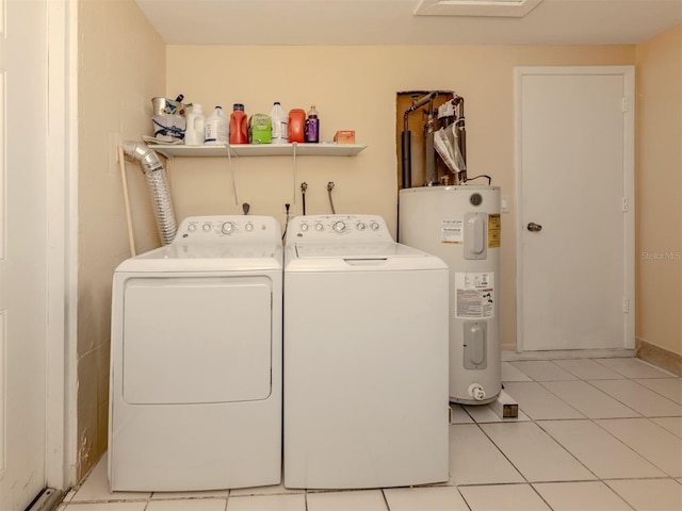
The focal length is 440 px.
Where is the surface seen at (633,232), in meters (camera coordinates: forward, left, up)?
(3.12, -2.07, 0.16)

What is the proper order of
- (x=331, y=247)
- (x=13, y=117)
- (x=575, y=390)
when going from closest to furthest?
1. (x=13, y=117)
2. (x=331, y=247)
3. (x=575, y=390)

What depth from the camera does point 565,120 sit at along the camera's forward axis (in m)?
3.07

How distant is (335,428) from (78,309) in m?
1.07

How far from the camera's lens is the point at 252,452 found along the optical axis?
1.64m

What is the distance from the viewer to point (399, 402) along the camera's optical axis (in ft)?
5.46

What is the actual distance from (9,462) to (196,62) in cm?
243

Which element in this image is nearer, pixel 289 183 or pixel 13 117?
pixel 13 117

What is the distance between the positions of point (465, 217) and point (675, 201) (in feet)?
5.42

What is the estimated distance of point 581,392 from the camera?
256cm

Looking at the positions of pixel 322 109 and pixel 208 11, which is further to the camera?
pixel 322 109

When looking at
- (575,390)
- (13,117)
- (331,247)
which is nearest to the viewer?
(13,117)

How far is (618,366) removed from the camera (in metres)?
2.98

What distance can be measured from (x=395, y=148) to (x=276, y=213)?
0.91 metres

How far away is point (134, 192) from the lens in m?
2.30

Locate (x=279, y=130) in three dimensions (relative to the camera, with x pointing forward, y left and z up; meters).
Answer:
(2.65, 0.37, 0.75)

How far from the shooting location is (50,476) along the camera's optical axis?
1.61 metres

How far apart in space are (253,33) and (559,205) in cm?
235

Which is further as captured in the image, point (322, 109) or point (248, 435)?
point (322, 109)

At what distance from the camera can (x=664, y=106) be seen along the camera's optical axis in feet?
9.52

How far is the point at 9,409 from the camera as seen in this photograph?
1.41 metres

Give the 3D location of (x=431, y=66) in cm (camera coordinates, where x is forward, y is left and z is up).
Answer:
(299, -61, 128)

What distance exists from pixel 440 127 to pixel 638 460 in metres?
1.98
